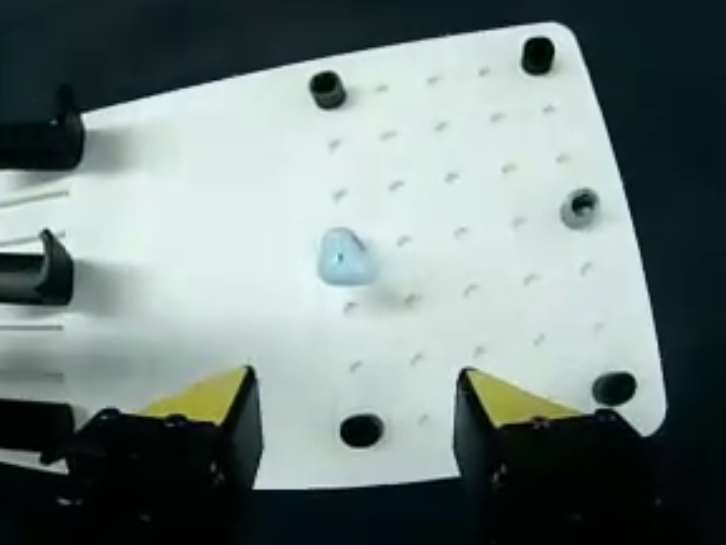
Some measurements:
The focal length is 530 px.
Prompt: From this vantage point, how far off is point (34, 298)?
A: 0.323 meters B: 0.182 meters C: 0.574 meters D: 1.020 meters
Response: B

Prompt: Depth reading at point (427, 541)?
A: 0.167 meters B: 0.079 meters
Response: A

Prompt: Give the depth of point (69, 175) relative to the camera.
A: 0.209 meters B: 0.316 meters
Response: A

